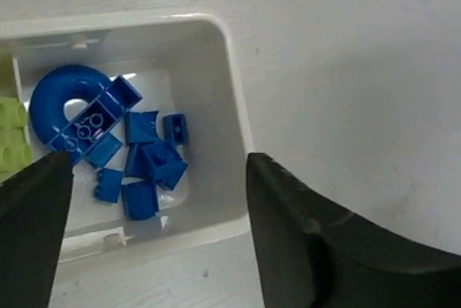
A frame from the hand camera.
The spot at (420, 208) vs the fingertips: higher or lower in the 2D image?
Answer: lower
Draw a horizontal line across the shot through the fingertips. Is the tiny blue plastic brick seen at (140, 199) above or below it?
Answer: below
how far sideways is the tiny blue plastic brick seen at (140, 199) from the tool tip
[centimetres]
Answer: 1.5 cm to the left
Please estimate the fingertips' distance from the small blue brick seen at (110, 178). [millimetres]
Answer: 94 mm
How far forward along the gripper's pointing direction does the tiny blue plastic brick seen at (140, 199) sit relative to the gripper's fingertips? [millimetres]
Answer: 35 mm
